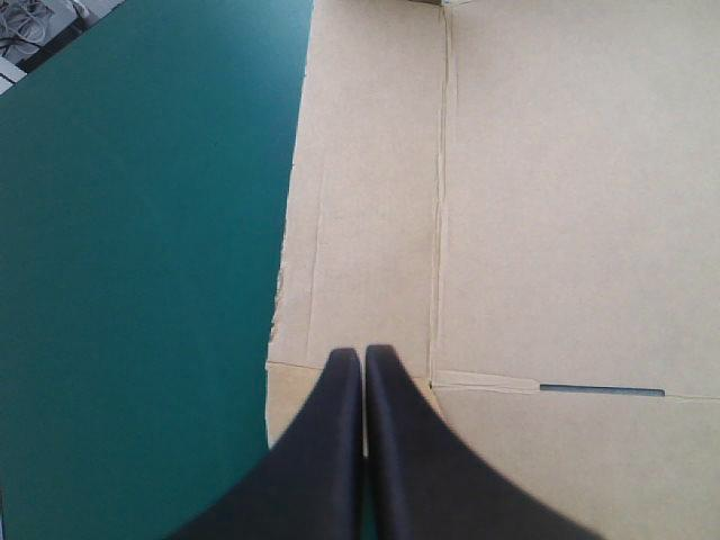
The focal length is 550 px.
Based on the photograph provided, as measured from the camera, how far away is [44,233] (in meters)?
0.477

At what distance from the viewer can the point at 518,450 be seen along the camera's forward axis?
0.931 ft

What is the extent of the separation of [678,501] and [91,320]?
39.1 centimetres

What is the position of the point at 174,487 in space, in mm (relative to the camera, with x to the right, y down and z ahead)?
(-113, 154, 352)

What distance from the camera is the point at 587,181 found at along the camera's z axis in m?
0.323

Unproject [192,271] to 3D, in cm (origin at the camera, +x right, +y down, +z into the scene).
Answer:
(-11.9, 2.2, 40.7)

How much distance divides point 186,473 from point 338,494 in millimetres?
326

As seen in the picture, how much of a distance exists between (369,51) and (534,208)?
18.0 centimetres

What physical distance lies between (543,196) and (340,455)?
0.283 metres

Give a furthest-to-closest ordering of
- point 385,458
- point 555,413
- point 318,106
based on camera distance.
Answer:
point 318,106
point 555,413
point 385,458

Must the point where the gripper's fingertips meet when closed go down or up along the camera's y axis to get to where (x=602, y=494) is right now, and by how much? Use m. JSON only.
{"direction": "down", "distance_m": 0.089}

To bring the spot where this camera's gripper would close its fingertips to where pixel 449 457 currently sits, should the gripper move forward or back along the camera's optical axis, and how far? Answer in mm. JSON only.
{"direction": "back", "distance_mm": 45}

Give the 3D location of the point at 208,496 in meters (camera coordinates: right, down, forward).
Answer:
(-0.090, 0.156, 0.342)

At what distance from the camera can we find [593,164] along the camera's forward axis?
325 millimetres

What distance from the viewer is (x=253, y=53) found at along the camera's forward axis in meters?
0.464

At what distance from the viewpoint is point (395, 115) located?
1.275ft

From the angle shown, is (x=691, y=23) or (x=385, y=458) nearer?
(x=385, y=458)

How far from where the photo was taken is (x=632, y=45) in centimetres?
34.2

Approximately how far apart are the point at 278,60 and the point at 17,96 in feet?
0.983

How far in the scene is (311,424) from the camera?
3.38 inches

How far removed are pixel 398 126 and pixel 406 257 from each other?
0.320 feet

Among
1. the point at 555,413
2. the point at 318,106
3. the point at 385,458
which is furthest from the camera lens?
the point at 318,106

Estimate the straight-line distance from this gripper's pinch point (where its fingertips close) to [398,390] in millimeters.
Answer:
26

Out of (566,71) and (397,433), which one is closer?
(397,433)

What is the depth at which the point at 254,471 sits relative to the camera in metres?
0.074

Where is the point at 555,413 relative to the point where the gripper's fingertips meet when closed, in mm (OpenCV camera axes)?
(100, 56, 166)

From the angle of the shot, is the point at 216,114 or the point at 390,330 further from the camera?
the point at 216,114
